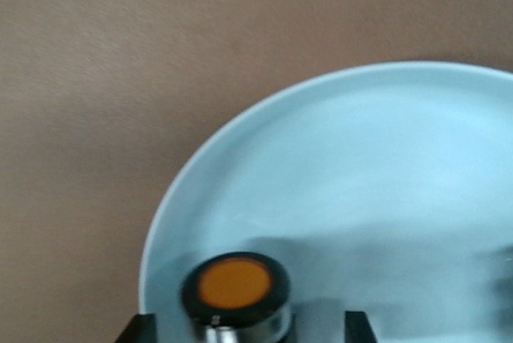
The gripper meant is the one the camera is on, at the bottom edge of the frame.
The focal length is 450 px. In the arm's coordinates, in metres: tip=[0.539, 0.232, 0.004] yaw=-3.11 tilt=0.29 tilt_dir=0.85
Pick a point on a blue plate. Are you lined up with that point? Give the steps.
Blue plate: at (428, 147)
Where the gripper would land: (252, 332)
Gap right in the image ≈ 0.058 m
Gap up in the image ≈ 0.069 m
Image right, in the arm's axes = (cos(yaw), sin(yaw)) = (cos(-3.11), sin(-3.11)) = (-1.000, -0.032)
Image up, in the arm's axes = (-sin(yaw), cos(yaw)) = (0.032, -1.000)
Move = gap right · image right + gap up · image up = 0.058 · (-1.000, -0.032) + 0.069 · (0.032, -1.000) = (-0.056, -0.071) m
Target = tip + move = (0.539, 0.232) + (-0.056, -0.071) = (0.483, 0.161) m
Distance to move = √((-0.056)² + (-0.071)²) = 0.090 m
Lined up (within 0.02 m)? 0.090 ≥ 0.02, so no
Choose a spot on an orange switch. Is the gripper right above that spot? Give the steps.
Orange switch: at (235, 326)
Where the gripper would land: (252, 332)
Gap right in the image ≈ 0.004 m
Gap up in the image ≈ 0.024 m
Image right, in the arm's axes = (cos(yaw), sin(yaw)) = (cos(-3.11), sin(-3.11)) = (-1.000, -0.032)
Image up, in the arm's axes = (-sin(yaw), cos(yaw)) = (0.032, -1.000)
Move = gap right · image right + gap up · image up = 0.004 · (-1.000, -0.032) + 0.024 · (0.032, -1.000) = (-0.003, -0.024) m
Target = tip + move = (0.539, 0.232) + (-0.003, -0.024) = (0.536, 0.208) m
Distance to move = √((-0.003)² + (-0.024)²) = 0.024 m
Lined up (within 0.02 m)? 0.024 ≥ 0.02, so no
